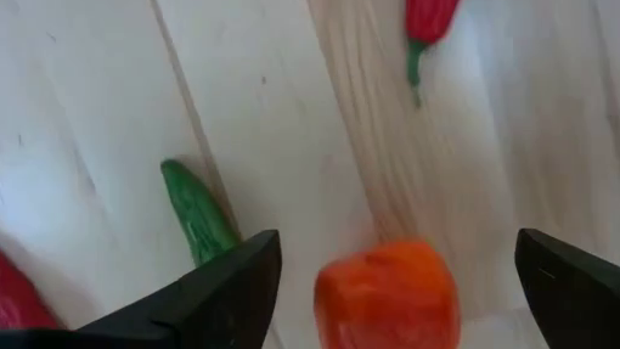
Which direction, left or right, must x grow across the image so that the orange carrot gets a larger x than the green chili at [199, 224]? Right.
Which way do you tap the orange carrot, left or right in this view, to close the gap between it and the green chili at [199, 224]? Left.
